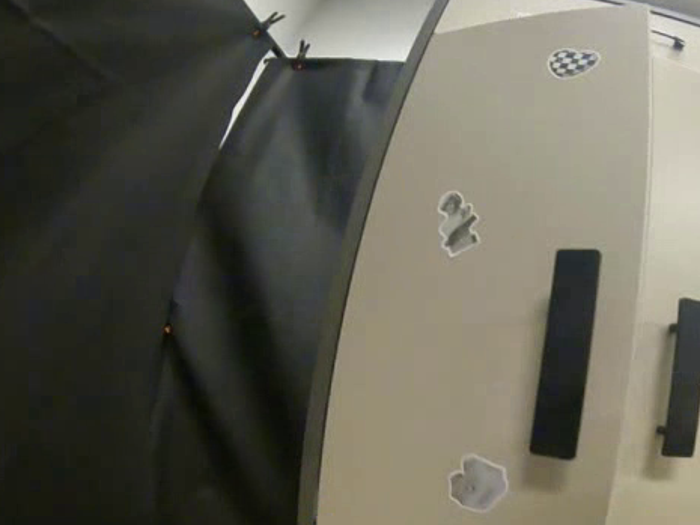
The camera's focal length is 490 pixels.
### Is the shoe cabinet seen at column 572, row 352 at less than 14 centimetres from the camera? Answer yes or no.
no

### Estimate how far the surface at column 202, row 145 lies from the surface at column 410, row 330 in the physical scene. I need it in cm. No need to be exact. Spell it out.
ninety centimetres

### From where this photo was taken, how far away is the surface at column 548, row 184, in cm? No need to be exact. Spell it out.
thirty-seven centimetres

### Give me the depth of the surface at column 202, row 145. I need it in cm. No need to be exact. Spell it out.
one hundred ten centimetres

